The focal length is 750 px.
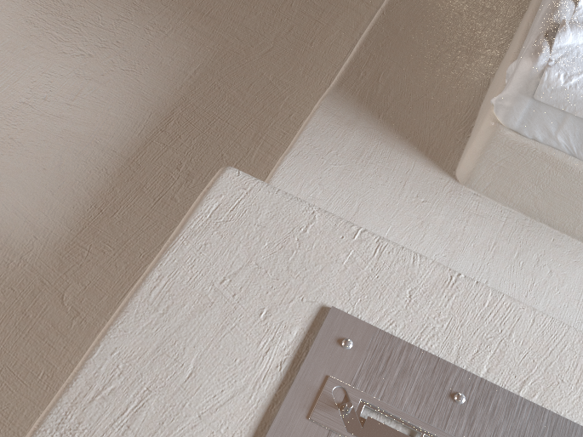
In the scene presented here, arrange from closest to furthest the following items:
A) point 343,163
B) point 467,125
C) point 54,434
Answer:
point 54,434 → point 343,163 → point 467,125

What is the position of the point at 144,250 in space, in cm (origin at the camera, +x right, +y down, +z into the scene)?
(-36, 8, 187)

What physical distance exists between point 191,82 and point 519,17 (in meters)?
1.00

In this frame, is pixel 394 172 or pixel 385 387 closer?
pixel 385 387

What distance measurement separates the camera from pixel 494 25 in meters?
2.22

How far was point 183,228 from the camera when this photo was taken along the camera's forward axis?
48.6 inches

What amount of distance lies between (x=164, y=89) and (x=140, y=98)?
0.08 meters

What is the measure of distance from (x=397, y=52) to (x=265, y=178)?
514mm

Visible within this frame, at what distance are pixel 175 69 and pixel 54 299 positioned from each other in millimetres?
796

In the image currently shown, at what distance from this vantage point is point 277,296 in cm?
118

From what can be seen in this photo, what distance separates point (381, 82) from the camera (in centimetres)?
202

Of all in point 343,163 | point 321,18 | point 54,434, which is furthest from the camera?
point 321,18

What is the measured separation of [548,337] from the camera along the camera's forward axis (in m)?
1.21

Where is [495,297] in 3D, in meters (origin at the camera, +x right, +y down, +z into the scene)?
(0.34, 0.13, 1.24)

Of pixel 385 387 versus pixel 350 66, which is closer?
pixel 385 387

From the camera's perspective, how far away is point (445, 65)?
82.4 inches

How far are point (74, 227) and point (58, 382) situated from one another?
1.31ft

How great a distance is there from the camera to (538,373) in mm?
1168

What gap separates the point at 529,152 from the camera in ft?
5.49

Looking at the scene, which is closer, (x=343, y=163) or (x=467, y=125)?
(x=343, y=163)

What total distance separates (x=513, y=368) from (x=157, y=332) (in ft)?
1.81

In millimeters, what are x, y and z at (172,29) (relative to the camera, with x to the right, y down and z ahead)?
(-357, -570, 2310)

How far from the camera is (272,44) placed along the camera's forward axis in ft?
7.66
